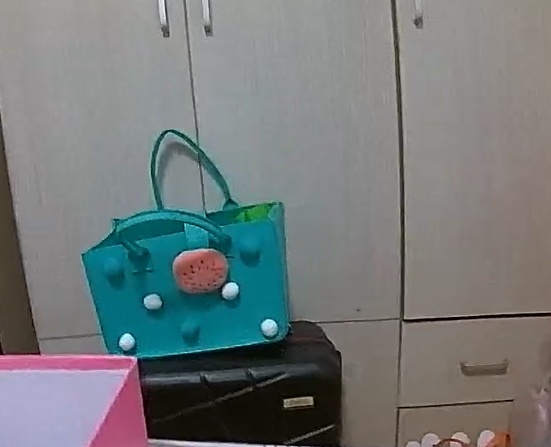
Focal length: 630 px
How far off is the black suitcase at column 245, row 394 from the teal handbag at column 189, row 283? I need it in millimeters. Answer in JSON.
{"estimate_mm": 193}
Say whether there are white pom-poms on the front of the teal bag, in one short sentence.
Yes, there are white pom-poms on the front of the teal bag.
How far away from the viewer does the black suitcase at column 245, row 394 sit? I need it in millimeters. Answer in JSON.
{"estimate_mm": 955}
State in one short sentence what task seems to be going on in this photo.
No clear task can be made out, as nothing is seen being handled.
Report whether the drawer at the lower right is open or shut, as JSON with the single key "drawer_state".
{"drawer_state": "shut"}
